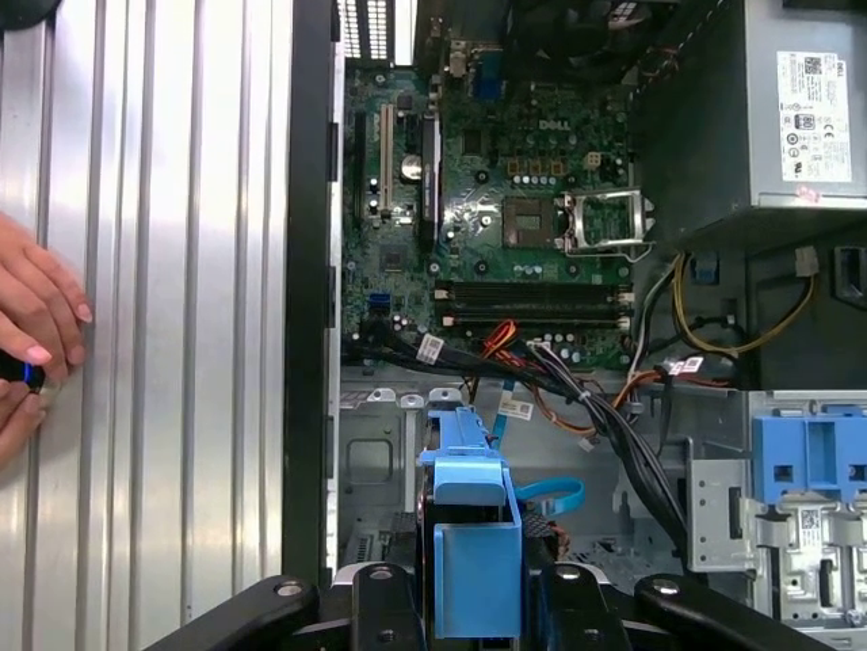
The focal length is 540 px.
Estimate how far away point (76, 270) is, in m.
0.430
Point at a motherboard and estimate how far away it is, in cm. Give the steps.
Location: (489, 202)
Endpoints: (479, 344), (497, 85)
Apparent size = sqrt((497 - 479)**2 + (344 - 85)**2) = 260 px
Real size ~ 21.2 cm
Depth = focal length * real size / apparent size = 540 * 21.2 / 260 = 44.0 cm
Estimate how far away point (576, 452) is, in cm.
44.9
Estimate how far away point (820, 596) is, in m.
0.295
